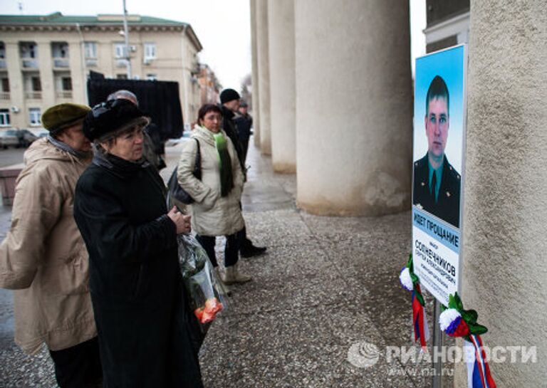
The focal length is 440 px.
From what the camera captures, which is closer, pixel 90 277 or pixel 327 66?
pixel 90 277

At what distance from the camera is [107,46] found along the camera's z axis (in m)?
51.4

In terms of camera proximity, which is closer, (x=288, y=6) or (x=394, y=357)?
(x=394, y=357)

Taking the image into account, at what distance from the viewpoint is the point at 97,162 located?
206cm

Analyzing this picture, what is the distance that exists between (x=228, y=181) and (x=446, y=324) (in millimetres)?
2719

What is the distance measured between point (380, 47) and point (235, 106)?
260 centimetres

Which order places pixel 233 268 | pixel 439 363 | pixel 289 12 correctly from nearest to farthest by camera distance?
pixel 439 363
pixel 233 268
pixel 289 12

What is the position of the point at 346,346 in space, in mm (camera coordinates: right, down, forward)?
(530, 1108, 3193)

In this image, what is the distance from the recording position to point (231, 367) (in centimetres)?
302

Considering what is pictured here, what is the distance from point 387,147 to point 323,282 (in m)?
3.26

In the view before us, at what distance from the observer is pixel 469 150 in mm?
2057

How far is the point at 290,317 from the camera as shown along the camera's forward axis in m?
3.68

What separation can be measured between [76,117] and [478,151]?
2183 mm

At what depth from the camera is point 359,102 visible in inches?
266

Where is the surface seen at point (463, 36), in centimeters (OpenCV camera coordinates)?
(372, -308, 860)

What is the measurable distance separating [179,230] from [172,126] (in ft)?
50.2

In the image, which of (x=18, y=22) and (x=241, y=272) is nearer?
(x=241, y=272)

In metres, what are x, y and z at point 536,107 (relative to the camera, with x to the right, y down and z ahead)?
(0.96, -0.32, 1.60)

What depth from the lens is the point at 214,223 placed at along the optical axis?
161 inches

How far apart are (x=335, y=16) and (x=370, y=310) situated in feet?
15.3

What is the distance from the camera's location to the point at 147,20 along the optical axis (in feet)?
173

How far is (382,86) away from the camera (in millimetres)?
6750

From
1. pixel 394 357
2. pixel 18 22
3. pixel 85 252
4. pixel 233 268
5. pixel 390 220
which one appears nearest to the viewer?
pixel 85 252
